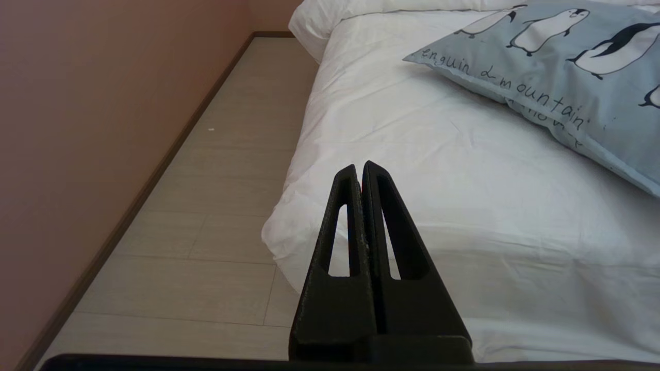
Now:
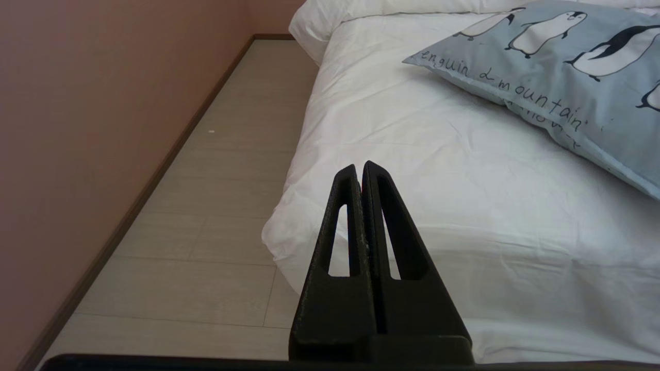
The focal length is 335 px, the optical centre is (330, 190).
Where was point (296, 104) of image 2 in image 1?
[296, 102]
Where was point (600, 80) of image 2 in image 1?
[603, 78]
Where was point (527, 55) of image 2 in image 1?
[528, 53]
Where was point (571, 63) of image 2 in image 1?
[573, 61]
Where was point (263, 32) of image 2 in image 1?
[263, 29]
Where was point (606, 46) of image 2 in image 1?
[609, 44]
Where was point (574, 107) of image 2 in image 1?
[576, 106]
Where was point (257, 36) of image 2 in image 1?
[256, 34]
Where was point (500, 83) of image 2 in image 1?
[501, 81]
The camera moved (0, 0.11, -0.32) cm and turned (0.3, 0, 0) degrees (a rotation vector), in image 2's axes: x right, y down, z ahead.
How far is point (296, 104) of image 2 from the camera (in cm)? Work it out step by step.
Same point in image 1: (296, 102)
Lens distortion: small
Corrected for the turn = (296, 102) rotated by (-0.3, 0, 0) degrees = (296, 104)
Shift in x = 296 − 296 = 0 px, too small to triangulate
Depth ≈ 180.2 cm
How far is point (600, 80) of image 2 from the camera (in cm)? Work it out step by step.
Same point in image 1: (603, 78)
Lens distortion: small
Corrected for the turn = (603, 78) rotated by (-0.3, 0, 0) degrees = (603, 80)
Shift in x = 603 − 600 = 3 px, too small to triangulate
Depth ≈ 46.2 cm
